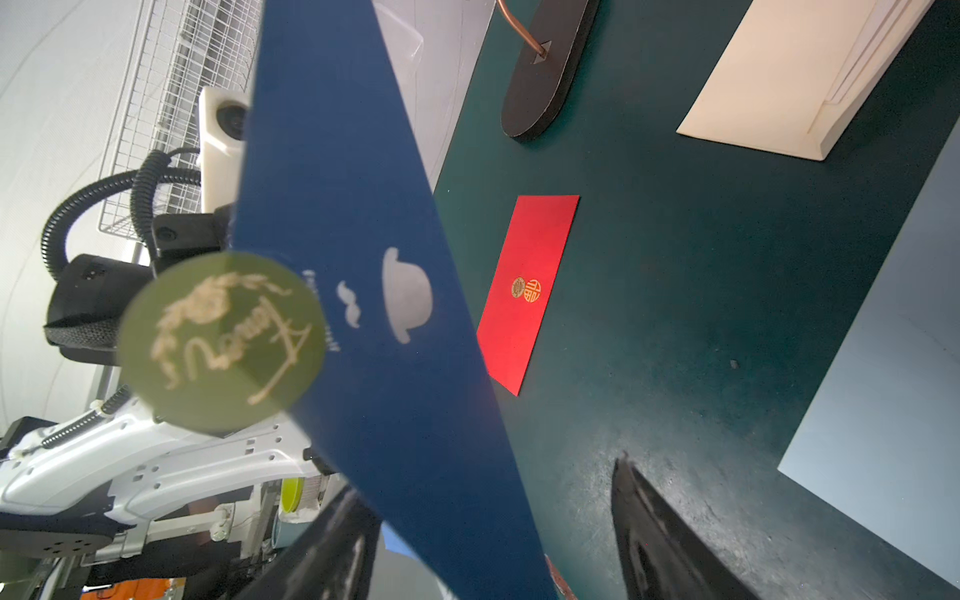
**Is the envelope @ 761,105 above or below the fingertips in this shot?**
above

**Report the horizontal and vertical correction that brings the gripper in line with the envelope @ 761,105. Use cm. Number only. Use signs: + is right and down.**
[20.1, -9.4]

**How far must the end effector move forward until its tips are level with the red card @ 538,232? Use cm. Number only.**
33.0

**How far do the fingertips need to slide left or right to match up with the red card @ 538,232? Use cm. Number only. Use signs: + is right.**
5.8

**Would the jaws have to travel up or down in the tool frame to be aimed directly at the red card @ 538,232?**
down

